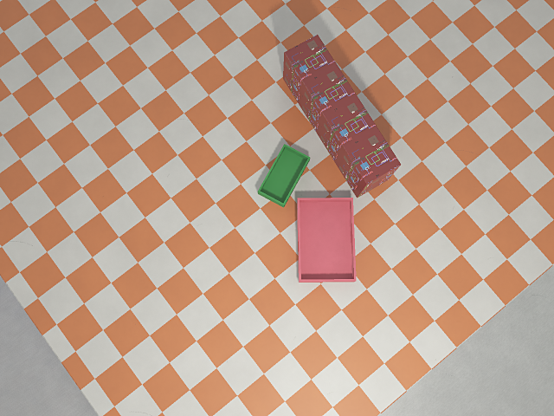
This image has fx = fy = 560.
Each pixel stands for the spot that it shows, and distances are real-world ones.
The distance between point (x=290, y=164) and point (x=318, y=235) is 0.117 m.
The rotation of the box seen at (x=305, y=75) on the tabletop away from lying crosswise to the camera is 60°.
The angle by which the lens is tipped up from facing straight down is 11°.
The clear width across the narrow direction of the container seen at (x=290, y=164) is 0.040 m.
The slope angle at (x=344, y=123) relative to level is 0°.
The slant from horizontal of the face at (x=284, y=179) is 0°.
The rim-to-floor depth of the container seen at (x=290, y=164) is 0.014 m.
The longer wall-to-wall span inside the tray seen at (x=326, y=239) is 0.117 m.
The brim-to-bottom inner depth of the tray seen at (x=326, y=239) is 0.017 m.
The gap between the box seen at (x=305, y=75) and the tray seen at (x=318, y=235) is 0.009 m.
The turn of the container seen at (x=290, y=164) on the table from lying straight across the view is 62°.
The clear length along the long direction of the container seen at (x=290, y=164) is 0.079 m.
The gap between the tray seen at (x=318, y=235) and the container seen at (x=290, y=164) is 0.012 m.
